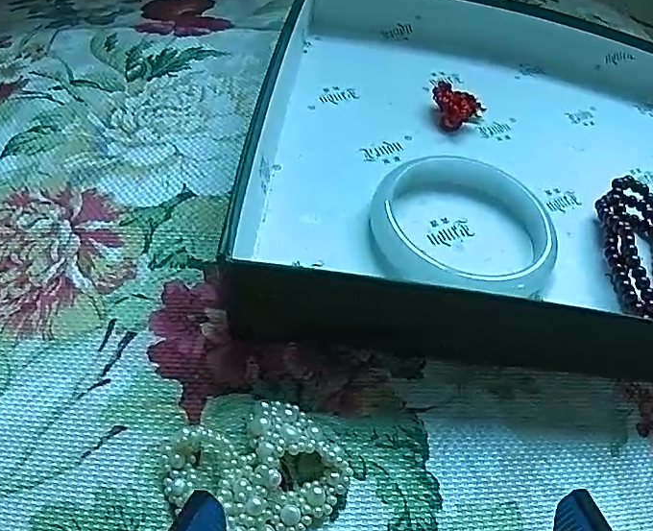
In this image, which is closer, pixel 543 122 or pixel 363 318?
pixel 363 318

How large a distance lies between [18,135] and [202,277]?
123 millimetres

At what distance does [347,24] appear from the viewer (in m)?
0.306

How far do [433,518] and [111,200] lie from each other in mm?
158

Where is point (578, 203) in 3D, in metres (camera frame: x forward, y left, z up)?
(0.236, -0.106, 0.029)

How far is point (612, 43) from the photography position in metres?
0.295

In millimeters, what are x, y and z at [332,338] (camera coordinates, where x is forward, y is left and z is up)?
(176, -2, -22)

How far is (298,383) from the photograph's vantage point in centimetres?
17.0

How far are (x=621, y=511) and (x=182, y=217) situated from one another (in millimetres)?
177

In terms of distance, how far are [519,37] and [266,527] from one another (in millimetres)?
281

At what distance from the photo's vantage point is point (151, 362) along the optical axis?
17.0cm

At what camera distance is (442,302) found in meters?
0.156

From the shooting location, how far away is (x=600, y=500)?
0.153 metres

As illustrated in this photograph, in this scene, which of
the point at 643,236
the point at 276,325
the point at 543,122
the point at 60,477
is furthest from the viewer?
the point at 543,122

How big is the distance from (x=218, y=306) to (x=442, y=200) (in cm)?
9.6

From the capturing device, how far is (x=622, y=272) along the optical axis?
0.196 m

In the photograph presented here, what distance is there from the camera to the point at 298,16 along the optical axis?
0.256 meters

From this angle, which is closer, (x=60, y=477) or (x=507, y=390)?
(x=60, y=477)

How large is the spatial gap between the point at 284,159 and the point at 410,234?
5.9cm

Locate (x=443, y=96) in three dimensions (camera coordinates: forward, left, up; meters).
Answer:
(0.254, -0.050, 0.077)

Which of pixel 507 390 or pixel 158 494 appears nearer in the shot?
pixel 158 494

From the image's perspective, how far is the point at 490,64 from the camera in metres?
0.303

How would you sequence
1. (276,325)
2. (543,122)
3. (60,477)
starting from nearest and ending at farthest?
(60,477) → (276,325) → (543,122)
